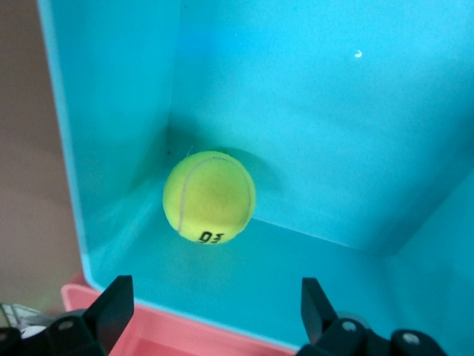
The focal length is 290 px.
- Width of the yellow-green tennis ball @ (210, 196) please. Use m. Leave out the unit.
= 0.065
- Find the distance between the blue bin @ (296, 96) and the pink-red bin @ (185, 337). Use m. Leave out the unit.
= 0.390
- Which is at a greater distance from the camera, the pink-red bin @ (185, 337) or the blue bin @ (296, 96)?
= pink-red bin
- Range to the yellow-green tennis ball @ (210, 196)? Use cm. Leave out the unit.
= 18.8
